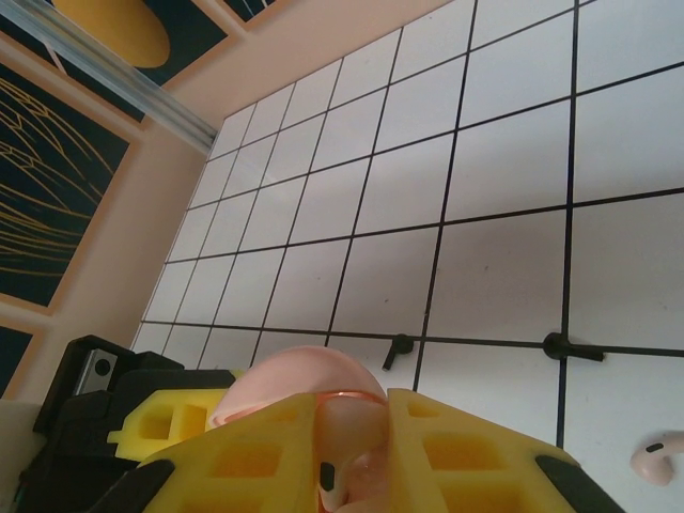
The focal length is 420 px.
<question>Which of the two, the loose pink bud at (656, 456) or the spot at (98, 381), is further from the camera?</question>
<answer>The loose pink bud at (656, 456) is further.</answer>
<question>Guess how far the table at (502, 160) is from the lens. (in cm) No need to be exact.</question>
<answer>Looks like 35 centimetres.</answer>
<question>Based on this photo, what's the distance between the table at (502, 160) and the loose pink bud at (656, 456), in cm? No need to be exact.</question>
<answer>approx 23 centimetres</answer>
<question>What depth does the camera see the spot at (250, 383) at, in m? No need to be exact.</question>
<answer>Looks like 0.10 metres.</answer>
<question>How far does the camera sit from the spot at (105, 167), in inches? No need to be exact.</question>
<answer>Roughly 28 inches from the viewpoint.</answer>
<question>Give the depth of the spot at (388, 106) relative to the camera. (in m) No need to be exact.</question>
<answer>Its depth is about 0.48 metres.</answer>
